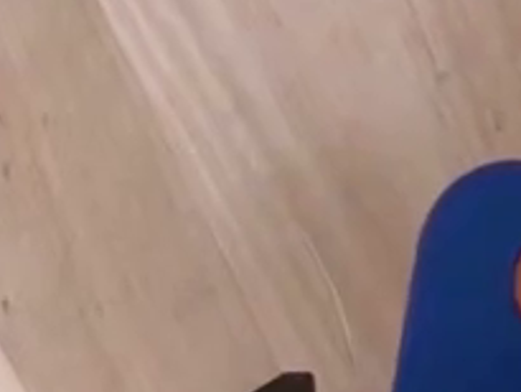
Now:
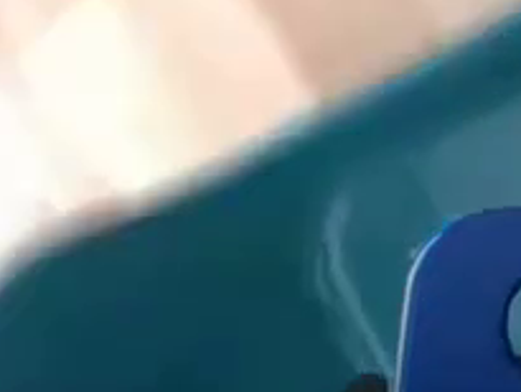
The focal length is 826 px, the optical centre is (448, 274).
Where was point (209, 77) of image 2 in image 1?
out of view
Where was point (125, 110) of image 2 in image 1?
out of view
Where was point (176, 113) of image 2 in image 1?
out of view
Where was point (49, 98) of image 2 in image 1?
out of view
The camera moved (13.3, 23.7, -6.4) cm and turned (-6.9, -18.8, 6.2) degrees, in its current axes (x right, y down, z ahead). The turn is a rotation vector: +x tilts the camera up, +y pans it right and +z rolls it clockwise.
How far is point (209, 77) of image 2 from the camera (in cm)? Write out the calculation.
Same point in image 1: out of view, so can't triangulate
Depth by eye ≈ 27.0 cm
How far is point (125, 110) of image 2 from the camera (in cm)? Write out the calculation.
Same point in image 1: out of view, so can't triangulate
Depth by eye ≈ 28.7 cm
